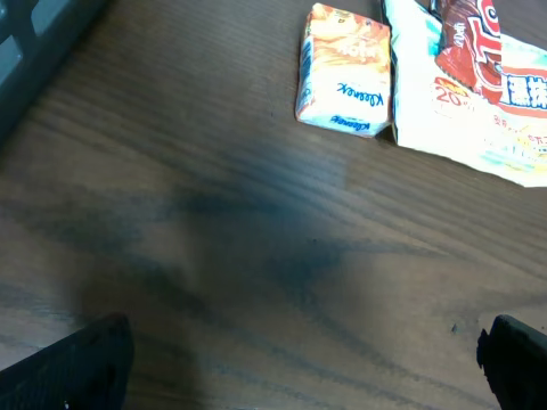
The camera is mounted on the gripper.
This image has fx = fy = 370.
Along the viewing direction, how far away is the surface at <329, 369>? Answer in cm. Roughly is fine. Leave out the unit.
18
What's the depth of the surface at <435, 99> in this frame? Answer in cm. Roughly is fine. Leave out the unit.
21
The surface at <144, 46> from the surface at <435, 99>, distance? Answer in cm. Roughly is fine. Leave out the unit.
17
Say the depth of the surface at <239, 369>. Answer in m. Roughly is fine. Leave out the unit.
0.17
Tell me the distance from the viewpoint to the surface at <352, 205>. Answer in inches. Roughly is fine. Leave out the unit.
8
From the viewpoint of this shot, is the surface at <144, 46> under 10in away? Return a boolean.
True
